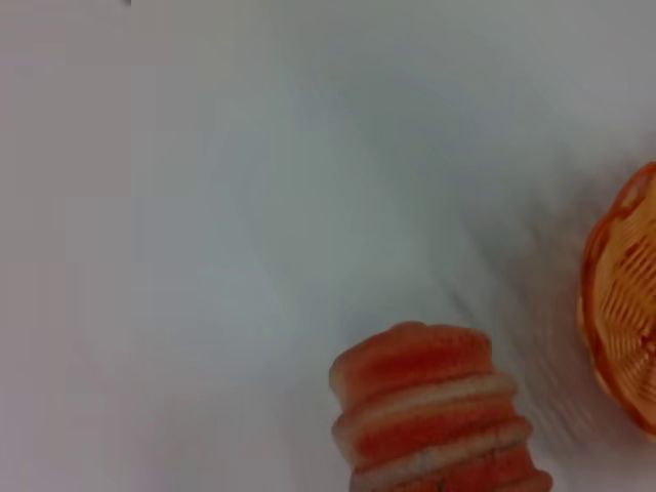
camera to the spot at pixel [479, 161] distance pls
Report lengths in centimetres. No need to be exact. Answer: The spot at pixel [479, 161] is at a depth of 30 cm.
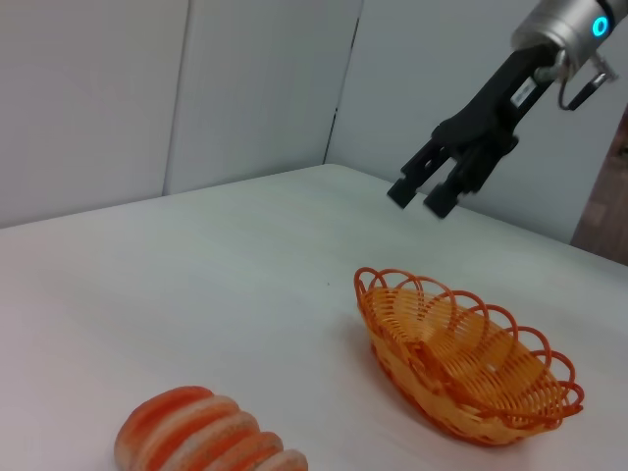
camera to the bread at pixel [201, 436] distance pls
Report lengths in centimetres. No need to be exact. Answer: The bread at pixel [201, 436] is at a depth of 25 cm.
